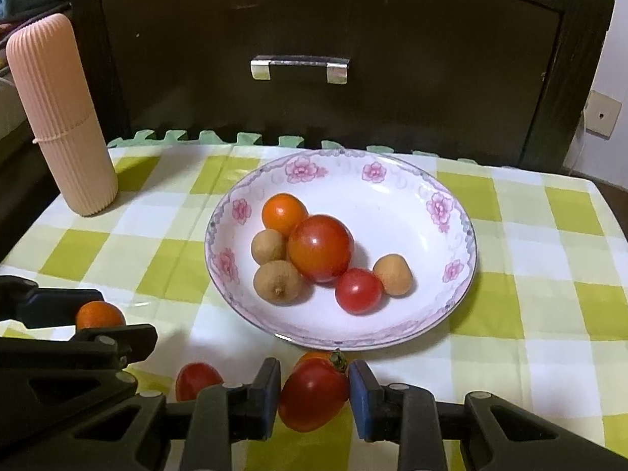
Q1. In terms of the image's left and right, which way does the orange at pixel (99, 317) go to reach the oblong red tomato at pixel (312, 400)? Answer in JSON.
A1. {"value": "right"}

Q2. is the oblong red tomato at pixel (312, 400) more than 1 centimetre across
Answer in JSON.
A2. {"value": true}

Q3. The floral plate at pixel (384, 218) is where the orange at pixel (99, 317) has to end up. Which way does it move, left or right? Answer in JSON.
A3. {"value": "right"}

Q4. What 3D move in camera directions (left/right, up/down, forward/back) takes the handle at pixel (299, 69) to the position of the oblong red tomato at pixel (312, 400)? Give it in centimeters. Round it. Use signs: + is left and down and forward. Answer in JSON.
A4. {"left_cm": -1, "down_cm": 24, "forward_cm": -17}

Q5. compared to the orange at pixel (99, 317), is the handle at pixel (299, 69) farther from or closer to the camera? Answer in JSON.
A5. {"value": "farther"}

